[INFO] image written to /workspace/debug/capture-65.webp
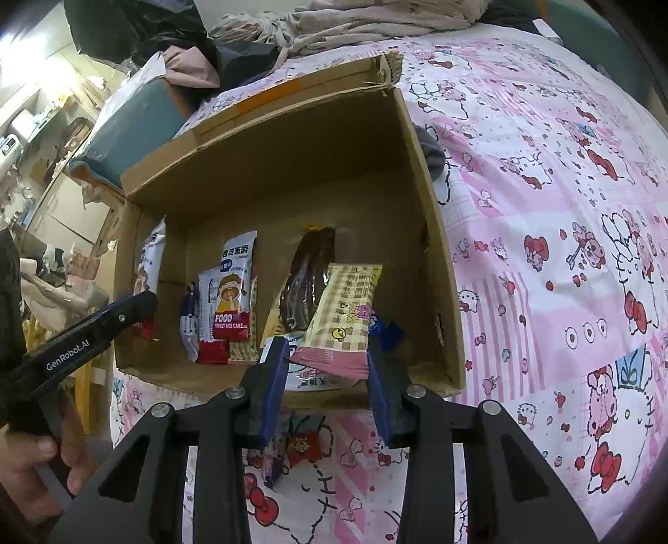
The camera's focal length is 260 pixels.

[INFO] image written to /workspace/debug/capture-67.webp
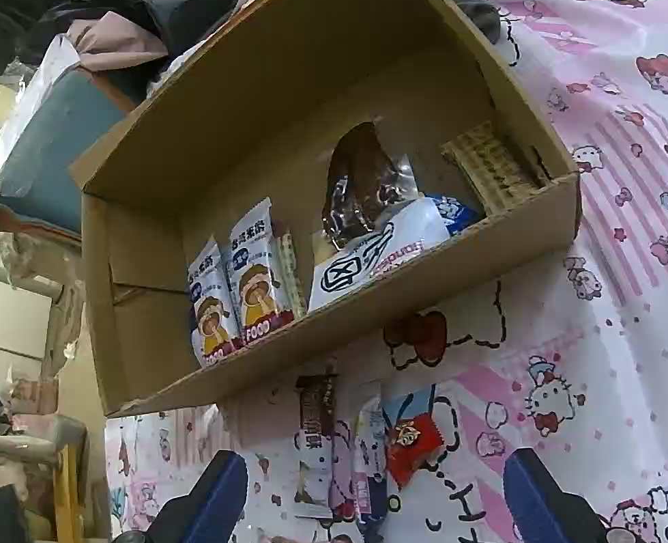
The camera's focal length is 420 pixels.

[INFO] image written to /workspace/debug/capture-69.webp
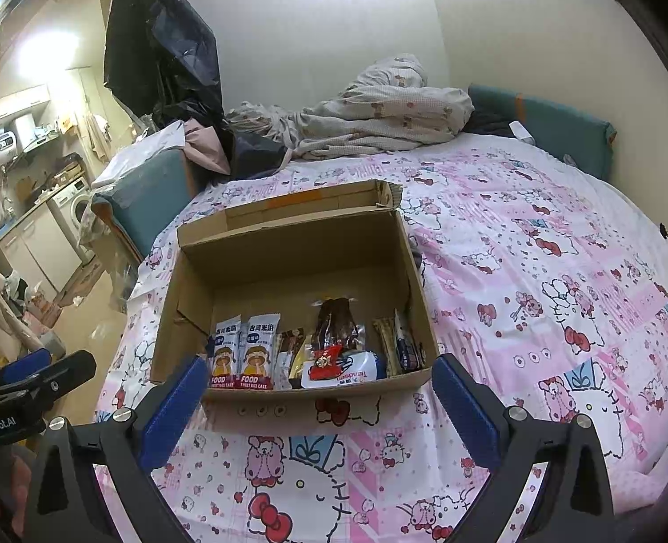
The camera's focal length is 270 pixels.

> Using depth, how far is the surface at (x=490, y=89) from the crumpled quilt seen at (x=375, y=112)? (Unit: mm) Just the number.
704
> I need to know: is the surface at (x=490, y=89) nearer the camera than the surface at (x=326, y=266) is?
no
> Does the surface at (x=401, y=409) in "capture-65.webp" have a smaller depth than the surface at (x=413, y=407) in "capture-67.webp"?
yes
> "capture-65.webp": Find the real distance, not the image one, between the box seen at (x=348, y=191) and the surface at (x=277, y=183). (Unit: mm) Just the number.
70
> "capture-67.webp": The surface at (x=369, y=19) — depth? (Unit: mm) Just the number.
236
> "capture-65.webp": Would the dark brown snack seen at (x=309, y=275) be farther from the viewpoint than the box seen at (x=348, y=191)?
no
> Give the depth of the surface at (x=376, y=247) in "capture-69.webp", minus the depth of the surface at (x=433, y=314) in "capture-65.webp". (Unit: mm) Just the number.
164
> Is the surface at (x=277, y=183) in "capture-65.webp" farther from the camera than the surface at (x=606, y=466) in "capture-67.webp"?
yes
